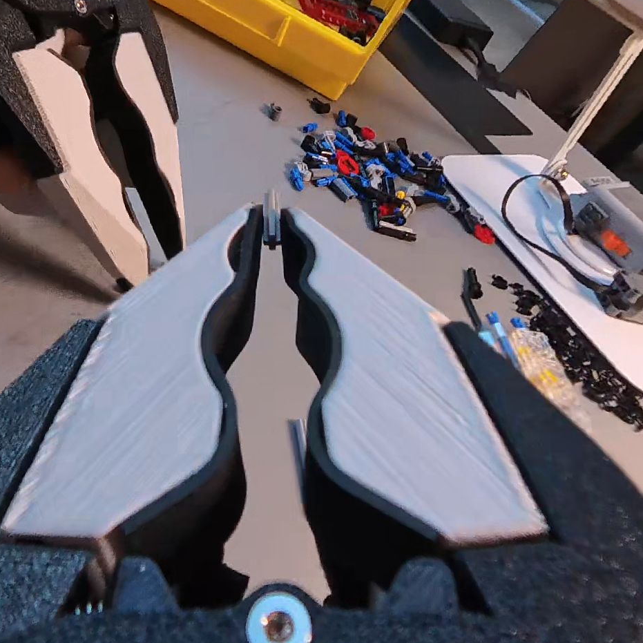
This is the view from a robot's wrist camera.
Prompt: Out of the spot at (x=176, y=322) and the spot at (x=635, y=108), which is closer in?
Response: The spot at (x=176, y=322)

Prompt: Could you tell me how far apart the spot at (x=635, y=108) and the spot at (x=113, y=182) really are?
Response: 2.706 m

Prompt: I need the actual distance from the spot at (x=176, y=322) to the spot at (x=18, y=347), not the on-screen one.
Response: 0.144 m

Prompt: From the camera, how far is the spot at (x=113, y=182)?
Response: 0.203 m

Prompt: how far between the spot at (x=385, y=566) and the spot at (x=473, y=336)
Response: 0.040 m

